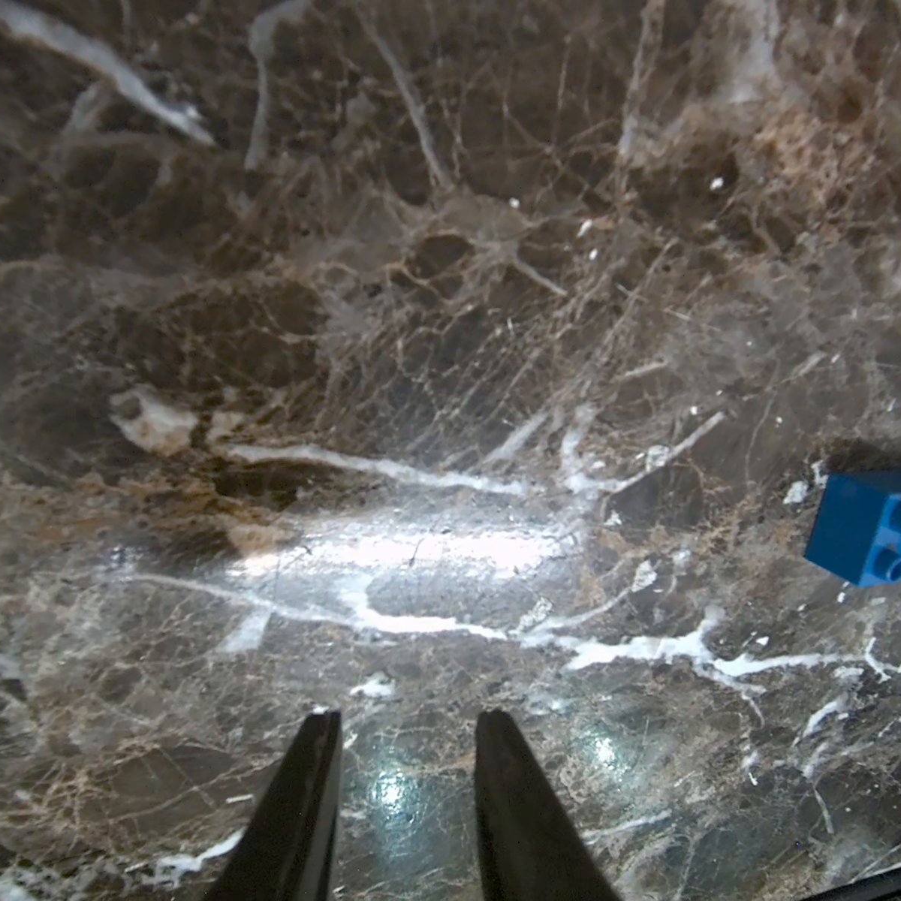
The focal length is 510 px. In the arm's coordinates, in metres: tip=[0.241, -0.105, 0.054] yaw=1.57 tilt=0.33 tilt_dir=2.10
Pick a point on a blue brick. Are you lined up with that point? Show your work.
Blue brick: pixel (896, 523)
Spot straight below the gripper: (357, 596)
Error right in the image: about 0.173 m
Error up in the image: about 0.006 m
Image right, in the arm's axes = (cos(yaw), sin(yaw)) = (cos(1.57), sin(1.57)) = (0.001, 1.000)
Image up, in the arm's axes = (-sin(yaw), cos(yaw)) = (-1.000, 0.001)
Move = error right * image right + error up * image up = 0.173 * (0.001, 1.000) + 0.006 * (-1.000, 0.001) = (-0.006, 0.173) m
New position = tip + move = (0.241, -0.105) + (-0.006, 0.173) = (0.235, 0.068) m
Distance to move = sqrt((-0.006)^2 + 0.173^2) = 0.173 m
Lined up (within 0.02 m)? 0.173 >= 0.02, so no
